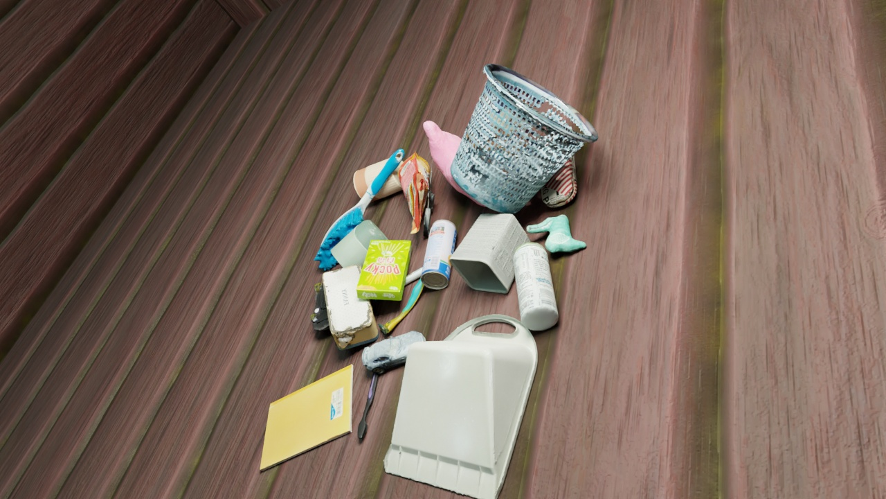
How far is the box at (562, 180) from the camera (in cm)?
117.3
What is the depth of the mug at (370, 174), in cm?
150.1
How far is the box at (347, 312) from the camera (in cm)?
124.4
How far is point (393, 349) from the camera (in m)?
1.11
